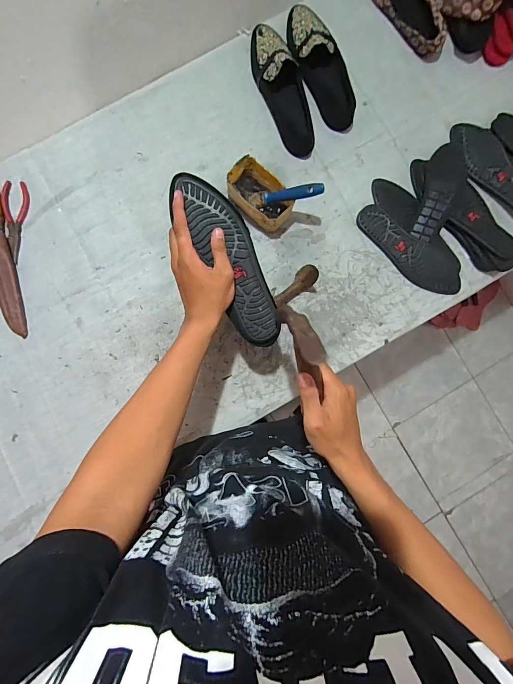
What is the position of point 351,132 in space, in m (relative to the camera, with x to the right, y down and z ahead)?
(0.194, -0.427, 0.703)

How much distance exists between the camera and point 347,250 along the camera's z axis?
0.687m

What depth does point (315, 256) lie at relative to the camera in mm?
684

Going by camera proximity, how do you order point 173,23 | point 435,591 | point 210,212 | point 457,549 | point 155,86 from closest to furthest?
point 435,591 → point 210,212 → point 173,23 → point 155,86 → point 457,549

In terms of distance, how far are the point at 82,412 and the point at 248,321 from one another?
0.392m

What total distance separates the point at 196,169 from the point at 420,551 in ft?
2.320

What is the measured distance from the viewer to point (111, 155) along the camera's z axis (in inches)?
26.93

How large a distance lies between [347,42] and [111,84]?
478 mm

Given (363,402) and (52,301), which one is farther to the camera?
(363,402)

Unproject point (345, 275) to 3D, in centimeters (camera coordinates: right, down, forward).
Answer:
(17.6, -13.2, 68.5)

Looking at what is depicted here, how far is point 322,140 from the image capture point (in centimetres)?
69.9

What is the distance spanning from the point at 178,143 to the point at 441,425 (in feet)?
4.671

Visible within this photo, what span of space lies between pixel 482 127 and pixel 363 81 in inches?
10.24

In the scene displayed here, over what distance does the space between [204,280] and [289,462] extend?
10.43 inches

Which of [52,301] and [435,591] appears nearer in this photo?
[435,591]

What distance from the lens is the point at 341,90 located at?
69.2 cm

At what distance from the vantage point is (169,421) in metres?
0.389

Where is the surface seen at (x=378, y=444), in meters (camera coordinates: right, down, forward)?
(0.516, 0.433, 1.456)

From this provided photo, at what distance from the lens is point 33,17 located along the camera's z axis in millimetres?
493

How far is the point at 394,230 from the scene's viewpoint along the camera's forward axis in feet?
2.229

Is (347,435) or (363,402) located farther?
(363,402)

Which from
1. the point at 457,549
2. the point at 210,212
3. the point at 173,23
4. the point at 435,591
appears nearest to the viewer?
the point at 435,591

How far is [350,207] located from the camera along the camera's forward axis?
69.2 cm
